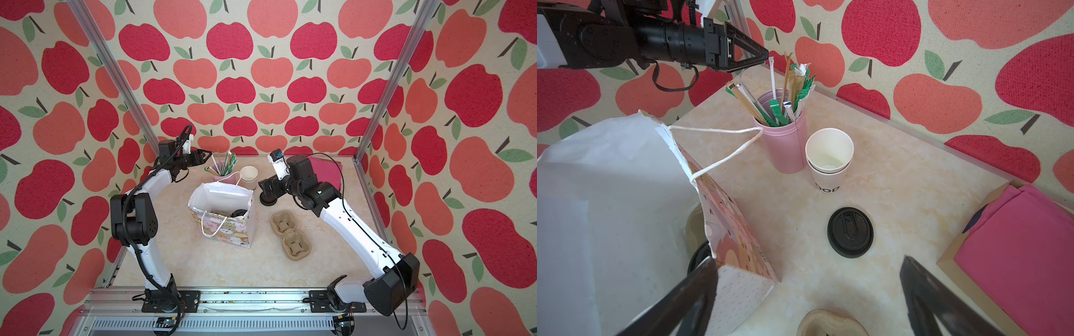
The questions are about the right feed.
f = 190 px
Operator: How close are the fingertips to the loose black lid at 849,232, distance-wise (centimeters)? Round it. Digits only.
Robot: 29
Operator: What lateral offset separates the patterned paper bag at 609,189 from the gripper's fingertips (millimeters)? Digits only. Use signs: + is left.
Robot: 257
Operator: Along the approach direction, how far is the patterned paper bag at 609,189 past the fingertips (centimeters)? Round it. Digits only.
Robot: 14
